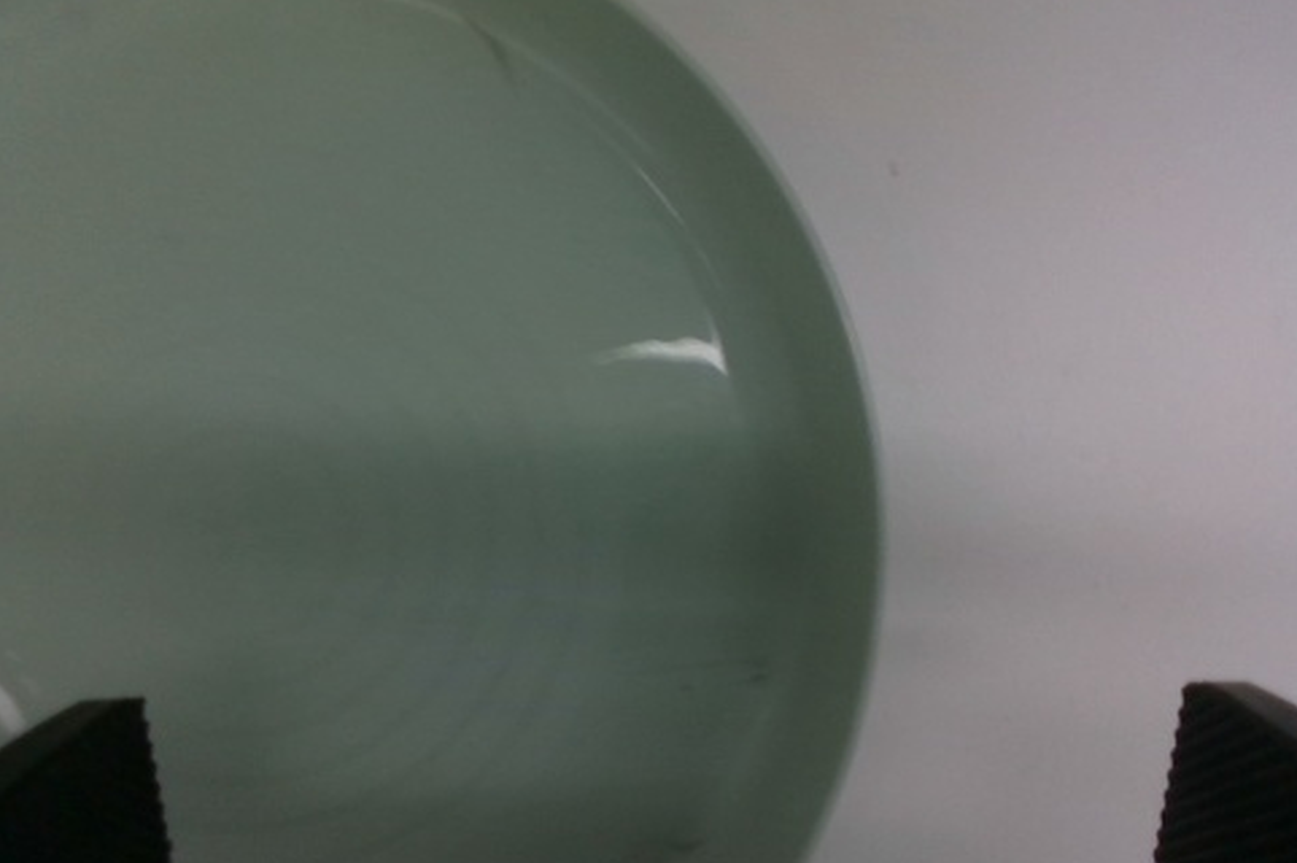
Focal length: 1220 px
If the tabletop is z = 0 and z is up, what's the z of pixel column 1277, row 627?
0.0 cm
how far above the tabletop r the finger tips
6.6 cm
